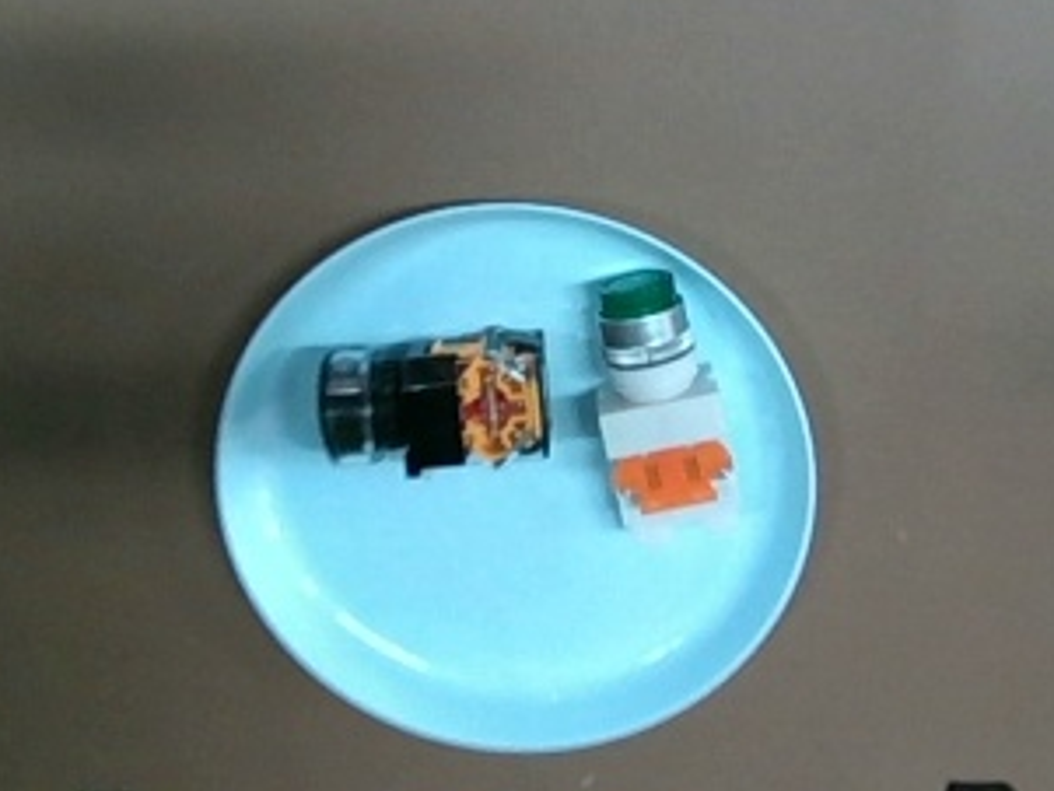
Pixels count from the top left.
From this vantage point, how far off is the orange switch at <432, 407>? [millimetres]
393 millimetres.

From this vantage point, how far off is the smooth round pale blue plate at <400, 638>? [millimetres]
447 millimetres.

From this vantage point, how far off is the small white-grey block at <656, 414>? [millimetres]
395 millimetres.

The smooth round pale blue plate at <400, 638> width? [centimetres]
18.5 centimetres.

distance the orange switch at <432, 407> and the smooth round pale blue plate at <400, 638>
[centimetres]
9.8 centimetres.

